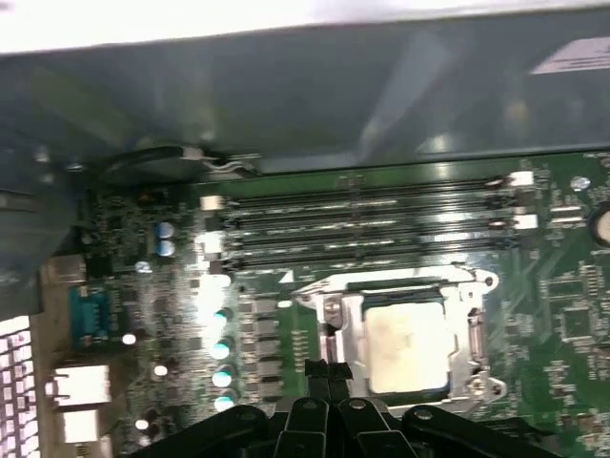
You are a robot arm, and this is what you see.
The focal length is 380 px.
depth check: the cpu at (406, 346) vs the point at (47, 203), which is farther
The cpu at (406, 346)

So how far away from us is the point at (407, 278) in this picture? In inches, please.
7.6 in

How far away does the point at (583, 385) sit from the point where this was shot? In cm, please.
19.6 cm

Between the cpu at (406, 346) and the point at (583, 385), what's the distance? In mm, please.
99 mm

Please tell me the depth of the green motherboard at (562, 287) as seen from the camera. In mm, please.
196 mm

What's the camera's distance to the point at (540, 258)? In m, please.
0.196 m

